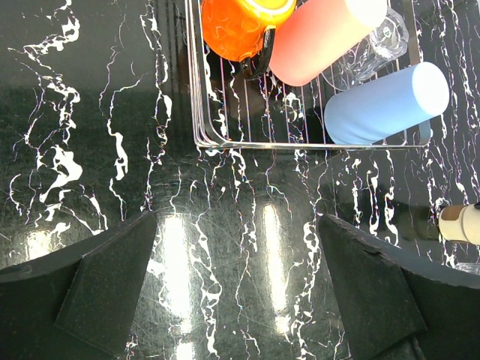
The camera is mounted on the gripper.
Is the light blue cup's width under 11cm? (yes/no)
yes
Between the light blue cup and the dish rack, which is at greater depth?
dish rack
What's the camera depth reading for the mug located at [238, 28]? In cm, please. Round it. Digits only.
30
